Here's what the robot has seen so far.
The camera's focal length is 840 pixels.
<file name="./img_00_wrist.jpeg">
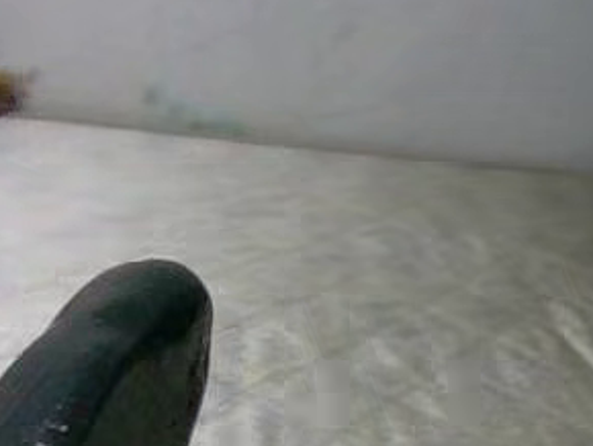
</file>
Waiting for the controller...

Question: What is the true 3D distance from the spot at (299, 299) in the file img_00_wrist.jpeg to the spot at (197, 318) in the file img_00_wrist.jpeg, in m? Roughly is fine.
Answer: 0.87

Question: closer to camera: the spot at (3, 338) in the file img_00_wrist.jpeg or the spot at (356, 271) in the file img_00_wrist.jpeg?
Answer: spot at (3, 338) in the file img_00_wrist.jpeg

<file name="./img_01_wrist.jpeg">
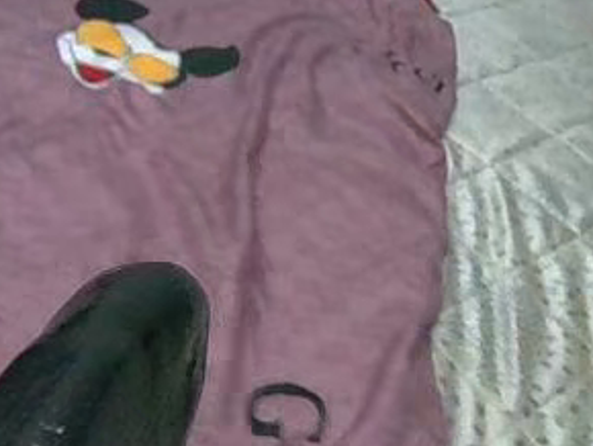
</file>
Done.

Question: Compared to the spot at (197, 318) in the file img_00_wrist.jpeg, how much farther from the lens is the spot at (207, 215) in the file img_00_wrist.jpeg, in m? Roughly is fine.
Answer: 1.04

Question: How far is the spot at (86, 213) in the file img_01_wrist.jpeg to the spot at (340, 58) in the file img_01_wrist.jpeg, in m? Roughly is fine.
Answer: 0.28

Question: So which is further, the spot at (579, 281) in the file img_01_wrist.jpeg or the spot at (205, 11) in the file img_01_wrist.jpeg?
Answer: spot at (205, 11) in the file img_01_wrist.jpeg

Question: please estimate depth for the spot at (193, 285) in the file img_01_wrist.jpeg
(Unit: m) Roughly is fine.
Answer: 0.10

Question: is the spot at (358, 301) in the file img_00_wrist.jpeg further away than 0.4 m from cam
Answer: Yes

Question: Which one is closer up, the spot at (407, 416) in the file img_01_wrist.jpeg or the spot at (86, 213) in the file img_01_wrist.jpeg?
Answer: spot at (407, 416) in the file img_01_wrist.jpeg

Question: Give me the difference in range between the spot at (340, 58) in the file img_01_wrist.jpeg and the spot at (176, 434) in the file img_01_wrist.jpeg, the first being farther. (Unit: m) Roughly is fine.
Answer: 0.61

